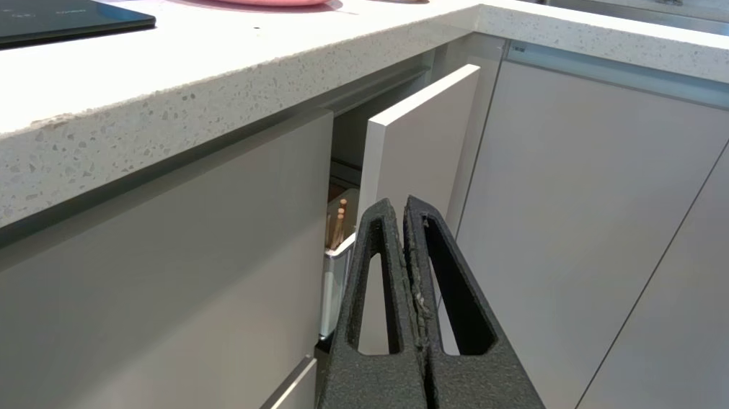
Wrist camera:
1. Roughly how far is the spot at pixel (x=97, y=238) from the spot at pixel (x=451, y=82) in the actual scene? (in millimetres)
approx. 452 mm
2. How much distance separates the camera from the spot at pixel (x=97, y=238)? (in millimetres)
approx. 269 mm
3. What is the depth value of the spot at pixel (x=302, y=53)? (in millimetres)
approx. 348 mm
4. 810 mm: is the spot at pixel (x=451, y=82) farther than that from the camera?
no
